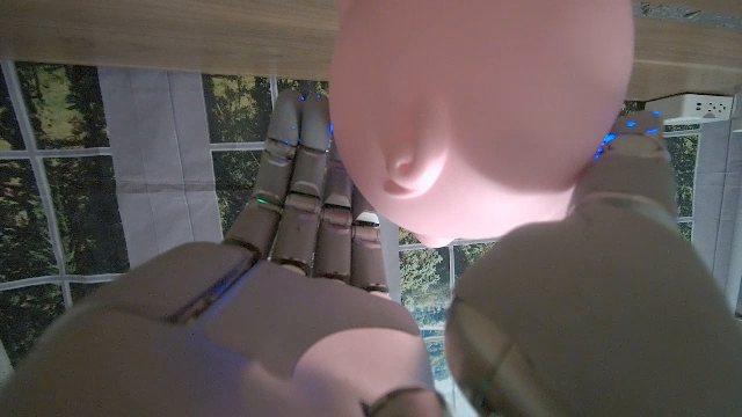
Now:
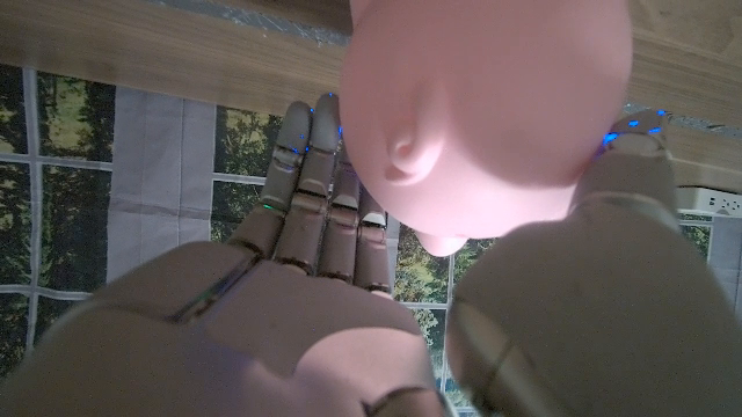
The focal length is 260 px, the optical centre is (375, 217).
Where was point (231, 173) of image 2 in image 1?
[227, 141]
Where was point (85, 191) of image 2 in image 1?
[90, 179]
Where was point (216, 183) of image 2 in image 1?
[214, 154]
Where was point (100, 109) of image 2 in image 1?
[86, 94]
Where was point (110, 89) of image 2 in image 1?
[92, 71]
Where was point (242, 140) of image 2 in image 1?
[233, 107]
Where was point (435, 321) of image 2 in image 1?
[440, 258]
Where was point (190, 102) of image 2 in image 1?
[174, 74]
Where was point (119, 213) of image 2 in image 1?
[128, 195]
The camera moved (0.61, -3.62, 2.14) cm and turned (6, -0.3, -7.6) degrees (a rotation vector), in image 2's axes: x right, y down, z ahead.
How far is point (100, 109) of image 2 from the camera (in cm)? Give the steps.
Same point in image 1: (86, 94)
Lens distortion: small, but non-square pixels can throw off triangulation
Depth ≈ 41.2 cm
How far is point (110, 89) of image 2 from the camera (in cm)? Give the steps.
Same point in image 1: (92, 71)
Lens distortion: small, but non-square pixels can throw off triangulation
Depth ≈ 41.2 cm
